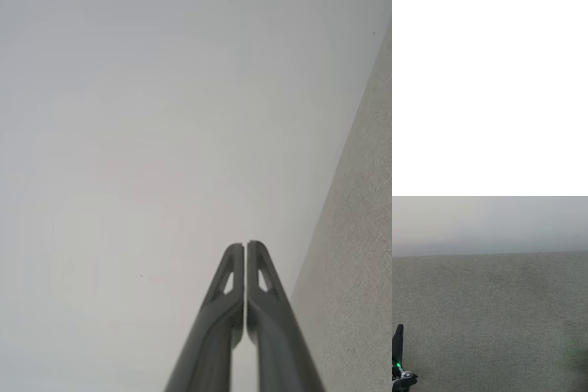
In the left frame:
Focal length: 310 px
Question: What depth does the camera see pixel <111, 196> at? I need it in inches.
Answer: Approx. 25.4 in

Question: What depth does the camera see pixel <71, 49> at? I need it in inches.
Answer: Approx. 20.7 in

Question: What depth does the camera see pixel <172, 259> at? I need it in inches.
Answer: Approx. 28.8 in

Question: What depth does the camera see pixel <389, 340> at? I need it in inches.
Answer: Approx. 8.5 in

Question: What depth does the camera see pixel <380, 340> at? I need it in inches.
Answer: Approx. 9.0 in

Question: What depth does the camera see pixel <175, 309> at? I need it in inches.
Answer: Approx. 31.7 in

